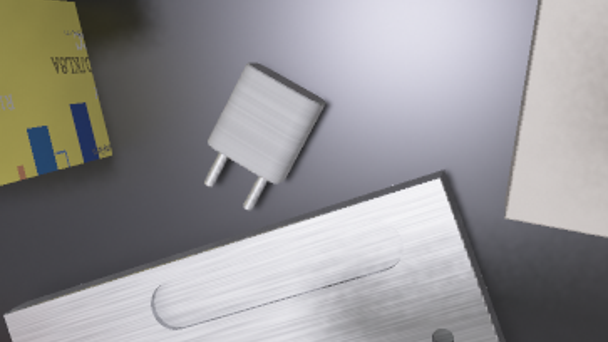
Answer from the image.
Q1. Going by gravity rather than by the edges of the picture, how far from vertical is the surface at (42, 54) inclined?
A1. ~0°

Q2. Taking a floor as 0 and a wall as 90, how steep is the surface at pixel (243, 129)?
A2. ~0°

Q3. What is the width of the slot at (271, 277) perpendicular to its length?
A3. ~2.0cm

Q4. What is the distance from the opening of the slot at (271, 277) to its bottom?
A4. ~0.4cm

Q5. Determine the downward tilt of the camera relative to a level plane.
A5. ~74°

